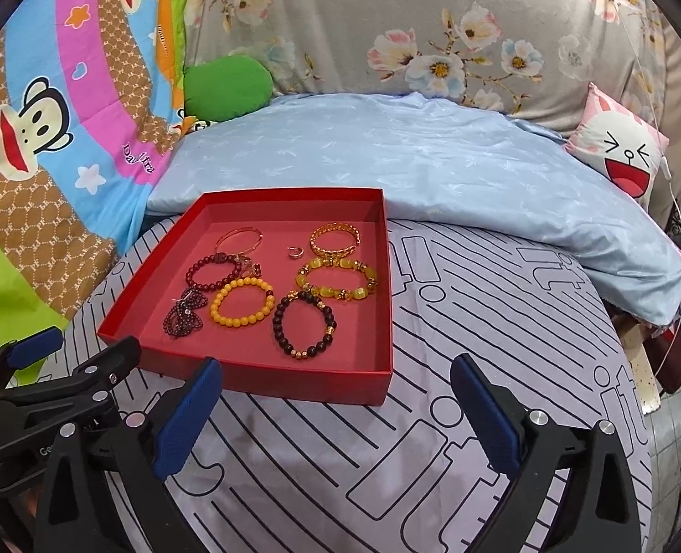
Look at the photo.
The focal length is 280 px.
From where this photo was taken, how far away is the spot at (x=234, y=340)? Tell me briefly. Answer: Somewhere near 22.7 centimeters.
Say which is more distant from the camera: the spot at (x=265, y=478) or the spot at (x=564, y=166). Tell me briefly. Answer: The spot at (x=564, y=166), by depth.
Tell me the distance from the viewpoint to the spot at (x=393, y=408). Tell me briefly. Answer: 18.2 centimeters, roughly.
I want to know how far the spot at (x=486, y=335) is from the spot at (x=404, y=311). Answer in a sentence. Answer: The distance is about 7.9 centimeters.
